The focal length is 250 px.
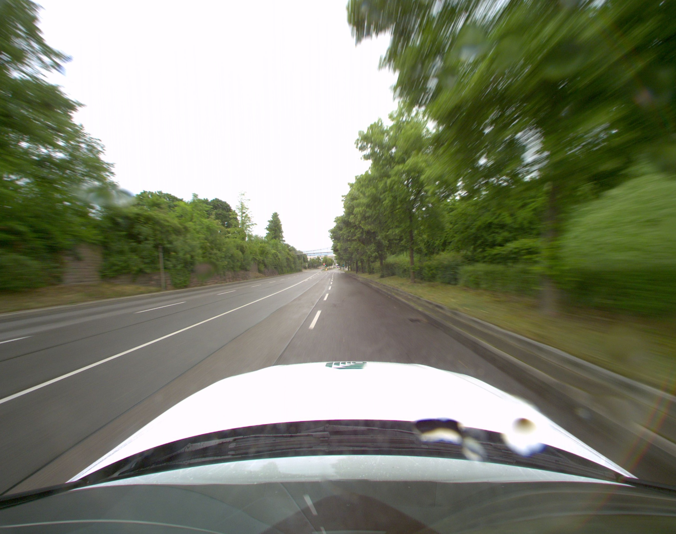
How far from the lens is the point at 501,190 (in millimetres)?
5553

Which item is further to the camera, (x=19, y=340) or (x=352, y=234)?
(x=352, y=234)

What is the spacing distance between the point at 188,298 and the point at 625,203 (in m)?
20.6

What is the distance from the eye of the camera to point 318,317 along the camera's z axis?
25.8ft

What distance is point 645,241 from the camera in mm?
8113

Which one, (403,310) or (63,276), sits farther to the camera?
(63,276)

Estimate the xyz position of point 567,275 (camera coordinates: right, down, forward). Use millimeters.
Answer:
(4273, 183, 4809)

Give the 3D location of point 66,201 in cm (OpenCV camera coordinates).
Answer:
(-1376, -317, 1259)

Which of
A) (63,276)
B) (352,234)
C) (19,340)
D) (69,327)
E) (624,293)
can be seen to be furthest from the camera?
(352,234)

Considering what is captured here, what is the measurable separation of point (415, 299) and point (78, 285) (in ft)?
53.1

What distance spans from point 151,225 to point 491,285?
19.8 m

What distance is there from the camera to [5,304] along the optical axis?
9.09 metres

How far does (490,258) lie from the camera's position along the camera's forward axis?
13.3 m

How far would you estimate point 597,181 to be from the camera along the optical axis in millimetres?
5376

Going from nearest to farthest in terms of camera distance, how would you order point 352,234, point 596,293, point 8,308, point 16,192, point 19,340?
point 596,293, point 19,340, point 8,308, point 16,192, point 352,234

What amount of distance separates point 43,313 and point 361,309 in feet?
37.0

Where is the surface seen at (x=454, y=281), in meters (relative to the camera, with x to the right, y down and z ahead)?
(4.80, 0.68, 10.87)

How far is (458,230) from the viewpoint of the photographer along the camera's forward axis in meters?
15.7

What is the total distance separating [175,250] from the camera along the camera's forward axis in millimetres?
17212

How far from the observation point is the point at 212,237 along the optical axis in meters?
27.3

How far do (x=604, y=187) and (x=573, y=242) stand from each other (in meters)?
7.10

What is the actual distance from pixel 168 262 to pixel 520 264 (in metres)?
19.2

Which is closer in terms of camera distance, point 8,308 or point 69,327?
point 69,327
